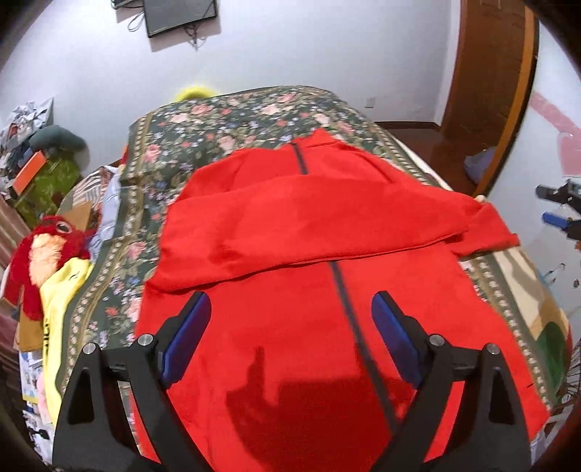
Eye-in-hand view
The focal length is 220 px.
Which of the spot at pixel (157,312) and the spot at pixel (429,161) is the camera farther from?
The spot at pixel (429,161).
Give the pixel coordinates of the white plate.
Not in the image.
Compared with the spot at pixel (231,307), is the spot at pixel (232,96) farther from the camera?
Yep.
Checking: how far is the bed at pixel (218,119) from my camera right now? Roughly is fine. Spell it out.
Fifty-two centimetres.
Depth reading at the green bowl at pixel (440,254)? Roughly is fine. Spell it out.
Not found.
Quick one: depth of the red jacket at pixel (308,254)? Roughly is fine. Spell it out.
Twenty-seven centimetres.
